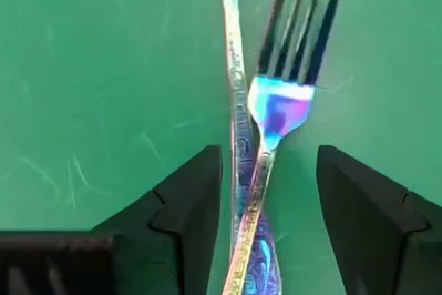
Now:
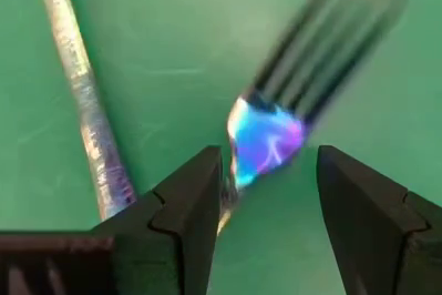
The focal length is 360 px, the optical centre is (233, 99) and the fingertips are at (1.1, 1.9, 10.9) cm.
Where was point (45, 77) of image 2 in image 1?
[211, 81]
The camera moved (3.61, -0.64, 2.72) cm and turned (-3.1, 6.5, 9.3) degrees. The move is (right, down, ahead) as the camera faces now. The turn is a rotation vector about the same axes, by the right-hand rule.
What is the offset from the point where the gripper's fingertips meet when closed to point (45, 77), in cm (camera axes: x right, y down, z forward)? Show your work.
In image 1: (211, 81)
Lens distortion: small
With the camera's turn undone = (211, 81) rotated by (3.1, -6.5, -9.3) degrees = (165, 68)
Parallax in x = 165 - 45 = 120 px
Pixels from centre = 165 - 233 = -68 px
Depth = (focal length × move right - pixels from centre × move ahead) / parallax = (360 × 3.61 - (-68) × 2.72) / 120 = (1299.6 - (-184.96)) / 120 = 1484.56 / 120 = 12.4 cm
Right of the camera = (x - centre x) × depth / focal length = (45 - 233) × 12.4 / 360 = -6.5 cm
Down from the camera = (y - centre y) × depth / focal length = (77 - 99) × 12.4 / 360 = -0.8 cm
Offset = (right, down, depth) - fingertips = (-6.5, -0.8, 12.4) - (1.1, 1.9, 10.9) = (-7.6, -2.7, 1.5) cm
Between the fingers? no
